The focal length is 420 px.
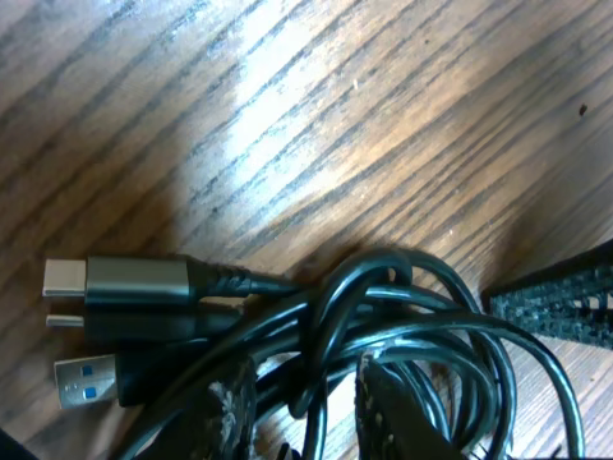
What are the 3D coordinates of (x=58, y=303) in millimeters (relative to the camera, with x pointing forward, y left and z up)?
(91, 55, -16)

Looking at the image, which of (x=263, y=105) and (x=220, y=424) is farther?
(x=263, y=105)

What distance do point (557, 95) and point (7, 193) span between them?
0.151 metres

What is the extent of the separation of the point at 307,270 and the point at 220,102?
0.159 feet

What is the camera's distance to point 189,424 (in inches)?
2.45

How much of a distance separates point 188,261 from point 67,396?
41mm

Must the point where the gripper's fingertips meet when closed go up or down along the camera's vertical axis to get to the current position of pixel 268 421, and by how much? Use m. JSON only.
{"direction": "down", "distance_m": 0.023}

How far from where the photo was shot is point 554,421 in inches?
7.51

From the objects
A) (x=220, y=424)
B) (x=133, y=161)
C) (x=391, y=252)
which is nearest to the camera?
(x=220, y=424)

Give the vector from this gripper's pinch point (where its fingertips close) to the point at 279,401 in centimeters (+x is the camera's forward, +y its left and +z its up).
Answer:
(2.0, 0.8, -1.4)

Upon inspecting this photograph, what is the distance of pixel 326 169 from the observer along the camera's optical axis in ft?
0.349

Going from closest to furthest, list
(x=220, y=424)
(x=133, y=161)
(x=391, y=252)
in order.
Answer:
(x=220, y=424), (x=133, y=161), (x=391, y=252)

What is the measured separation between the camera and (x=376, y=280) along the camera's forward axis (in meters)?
0.114

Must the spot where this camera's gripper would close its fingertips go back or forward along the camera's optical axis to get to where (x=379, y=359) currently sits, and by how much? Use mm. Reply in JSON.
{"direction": "forward", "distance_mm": 23}

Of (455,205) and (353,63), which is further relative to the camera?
(455,205)

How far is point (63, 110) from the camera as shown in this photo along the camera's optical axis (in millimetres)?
81

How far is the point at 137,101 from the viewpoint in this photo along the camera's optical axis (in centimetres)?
8.5

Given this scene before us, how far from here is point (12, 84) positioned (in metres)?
0.076

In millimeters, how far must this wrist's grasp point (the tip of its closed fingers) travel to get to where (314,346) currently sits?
13

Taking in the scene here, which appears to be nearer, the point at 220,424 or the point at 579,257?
the point at 220,424

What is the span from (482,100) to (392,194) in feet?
0.125

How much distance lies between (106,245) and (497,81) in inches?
4.45

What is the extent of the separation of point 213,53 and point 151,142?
0.076ft

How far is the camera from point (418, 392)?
131mm

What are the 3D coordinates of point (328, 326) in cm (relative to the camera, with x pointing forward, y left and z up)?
(10.7, -0.6, -2.5)

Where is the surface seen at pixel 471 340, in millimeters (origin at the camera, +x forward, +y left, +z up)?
(137, -55, -37)

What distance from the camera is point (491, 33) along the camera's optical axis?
0.113 meters
